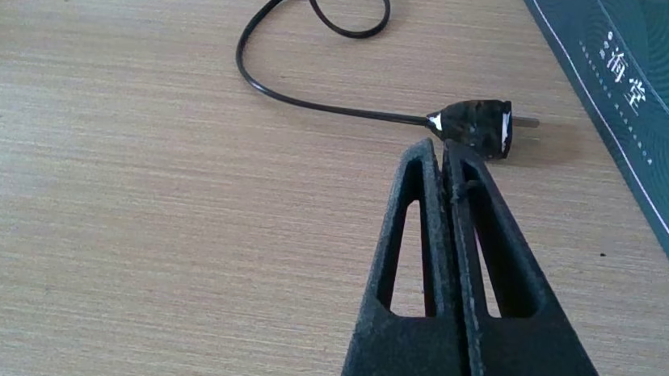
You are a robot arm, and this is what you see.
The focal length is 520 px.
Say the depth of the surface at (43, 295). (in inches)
9.9 inches from the camera.
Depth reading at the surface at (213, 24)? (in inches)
That's 13.8 inches.
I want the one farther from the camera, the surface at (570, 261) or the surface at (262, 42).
The surface at (262, 42), it's more distant.
